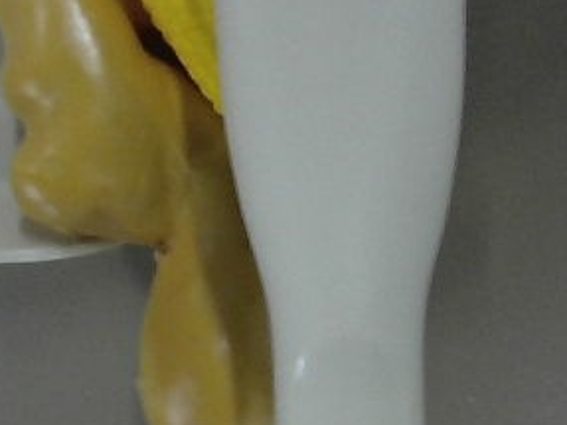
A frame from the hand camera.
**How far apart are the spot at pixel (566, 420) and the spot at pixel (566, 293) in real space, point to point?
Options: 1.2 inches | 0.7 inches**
1.2 inches

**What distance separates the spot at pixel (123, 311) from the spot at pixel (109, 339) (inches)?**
0.3 inches

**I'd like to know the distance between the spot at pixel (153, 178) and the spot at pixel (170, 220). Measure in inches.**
0.4 inches

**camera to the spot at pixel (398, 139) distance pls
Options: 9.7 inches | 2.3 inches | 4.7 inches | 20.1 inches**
4.7 inches

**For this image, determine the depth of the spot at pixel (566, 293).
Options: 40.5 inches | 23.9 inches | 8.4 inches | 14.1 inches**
8.4 inches

